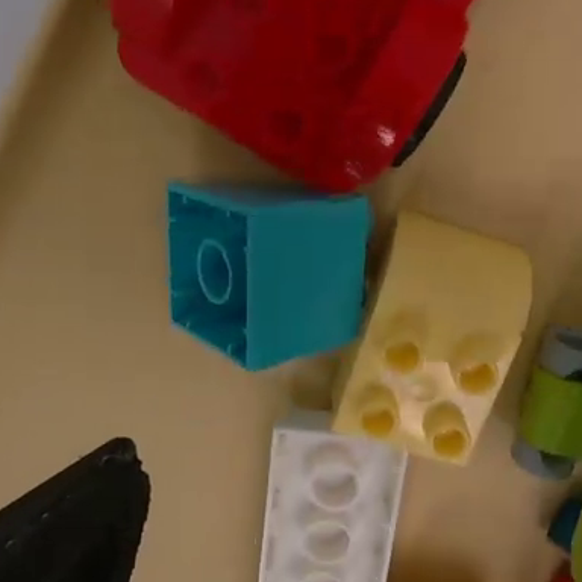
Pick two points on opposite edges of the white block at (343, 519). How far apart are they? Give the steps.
Actual size ≈ 3.3 cm
Opposite edges: (265, 512), (394, 525)
Size in the image = sqrt((394 - 265)^2 + (525 - 512)^2) = 130 px
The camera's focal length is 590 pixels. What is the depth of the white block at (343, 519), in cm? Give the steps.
Distance from the camera = focal length * actual size / size in the image = 590 * 3.3 / 130 = 15.0 cm
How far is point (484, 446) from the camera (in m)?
0.156
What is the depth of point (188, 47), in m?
0.105
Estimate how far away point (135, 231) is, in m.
0.138
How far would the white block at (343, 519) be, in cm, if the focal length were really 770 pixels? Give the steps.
Distance from the camera = focal length * actual size / size in the image = 770 * 3.3 / 130 = 19.5 cm
